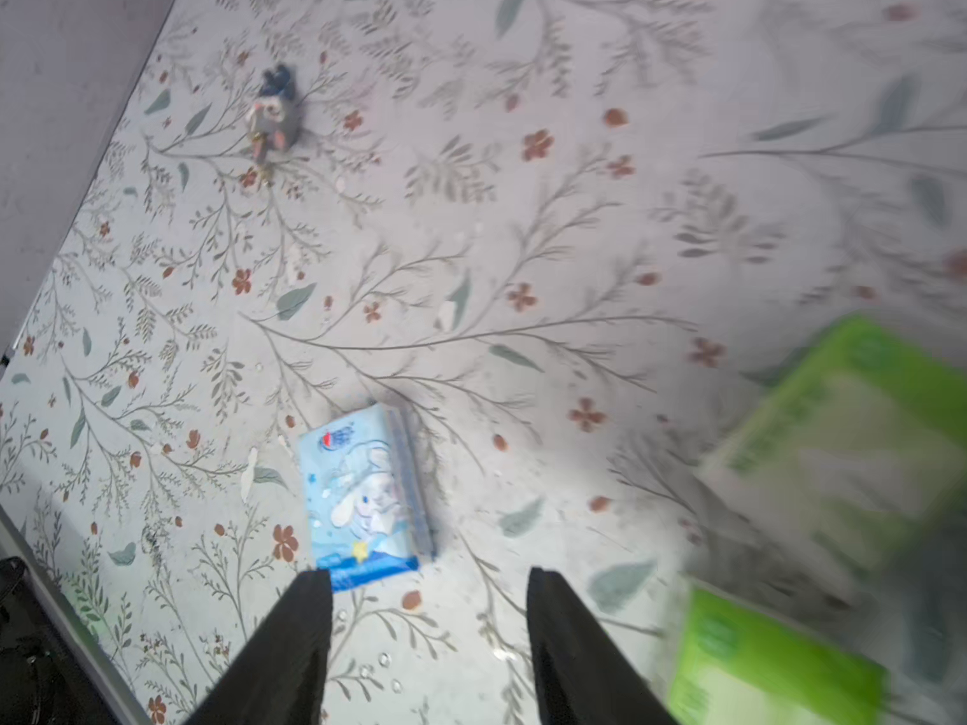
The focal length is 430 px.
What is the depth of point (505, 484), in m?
0.20
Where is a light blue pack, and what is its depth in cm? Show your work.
Position in the image: (371, 541)
Opposite edges: (307, 508), (417, 484)
Size in the image = sqrt((417 - 307)^2 + (508 - 484)^2) = 113 px
Real size: about 5.5 cm
Distance from the camera = focal length * real size / size in the image = 430 * 5.5 / 113 = 20.9 cm
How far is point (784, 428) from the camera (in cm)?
14.4
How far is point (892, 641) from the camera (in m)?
0.14
